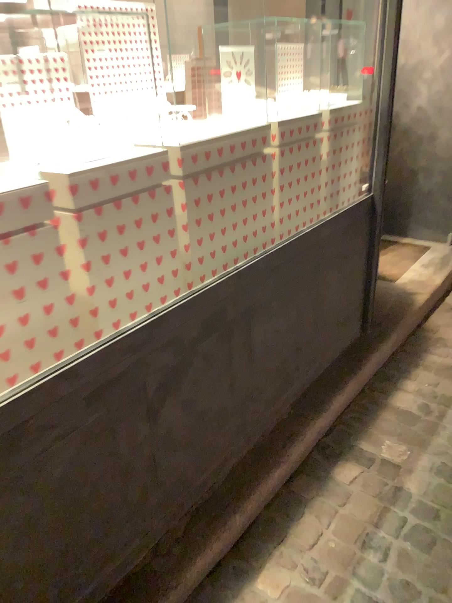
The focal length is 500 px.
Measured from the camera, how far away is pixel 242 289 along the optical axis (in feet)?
5.04

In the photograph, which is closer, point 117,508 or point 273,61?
point 117,508

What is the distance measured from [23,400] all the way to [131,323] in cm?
33

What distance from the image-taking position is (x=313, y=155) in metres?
2.15

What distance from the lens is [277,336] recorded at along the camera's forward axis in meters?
1.79

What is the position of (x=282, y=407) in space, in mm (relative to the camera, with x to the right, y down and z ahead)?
(224, 438, 1947)

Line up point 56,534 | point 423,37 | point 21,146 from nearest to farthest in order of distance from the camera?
1. point 56,534
2. point 21,146
3. point 423,37

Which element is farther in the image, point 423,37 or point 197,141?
point 423,37

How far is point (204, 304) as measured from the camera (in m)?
1.40

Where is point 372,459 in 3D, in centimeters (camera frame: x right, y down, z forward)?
(54, 61, 185)

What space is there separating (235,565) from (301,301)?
908mm

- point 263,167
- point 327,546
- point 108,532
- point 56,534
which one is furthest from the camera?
point 263,167

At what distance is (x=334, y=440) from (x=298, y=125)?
1268mm

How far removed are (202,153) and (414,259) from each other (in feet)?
7.22

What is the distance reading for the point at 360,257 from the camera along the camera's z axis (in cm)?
225

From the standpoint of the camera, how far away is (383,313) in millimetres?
2623

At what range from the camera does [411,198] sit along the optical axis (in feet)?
11.9

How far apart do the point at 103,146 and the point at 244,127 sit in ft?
1.93

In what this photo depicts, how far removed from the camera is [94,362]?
1.10 meters

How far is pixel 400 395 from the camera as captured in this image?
219 cm

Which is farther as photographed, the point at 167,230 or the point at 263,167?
the point at 263,167

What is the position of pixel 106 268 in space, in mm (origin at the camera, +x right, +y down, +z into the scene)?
(-320, -71, 1346)

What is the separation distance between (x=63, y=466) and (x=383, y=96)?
1798 mm
